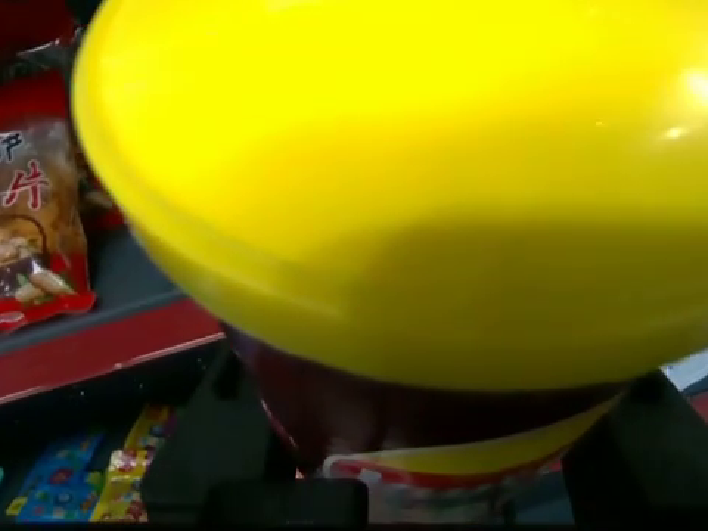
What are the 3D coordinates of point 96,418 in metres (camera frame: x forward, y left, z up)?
(0.876, 0.452, -0.271)

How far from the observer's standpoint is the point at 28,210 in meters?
0.462

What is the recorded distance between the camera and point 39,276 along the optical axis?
0.438 metres

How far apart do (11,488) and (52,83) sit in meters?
0.673

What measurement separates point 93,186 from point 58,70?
0.422 feet

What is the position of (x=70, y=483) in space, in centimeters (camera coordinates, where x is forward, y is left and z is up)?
(78.7, 44.8, -34.6)

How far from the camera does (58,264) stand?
1.465 ft

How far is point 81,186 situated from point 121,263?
0.128 m

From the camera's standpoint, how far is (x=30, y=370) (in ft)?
1.420

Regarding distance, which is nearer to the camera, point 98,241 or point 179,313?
point 179,313

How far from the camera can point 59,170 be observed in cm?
49.3

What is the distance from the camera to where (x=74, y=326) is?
425 millimetres

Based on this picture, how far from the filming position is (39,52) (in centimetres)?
54.9

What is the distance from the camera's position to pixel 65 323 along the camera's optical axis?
16.85 inches

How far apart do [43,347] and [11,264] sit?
8.0 centimetres

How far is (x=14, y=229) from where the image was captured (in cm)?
45.2

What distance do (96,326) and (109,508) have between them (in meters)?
0.446

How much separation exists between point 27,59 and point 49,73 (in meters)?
0.035

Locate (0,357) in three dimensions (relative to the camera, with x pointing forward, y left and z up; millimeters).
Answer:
(436, 305, -80)
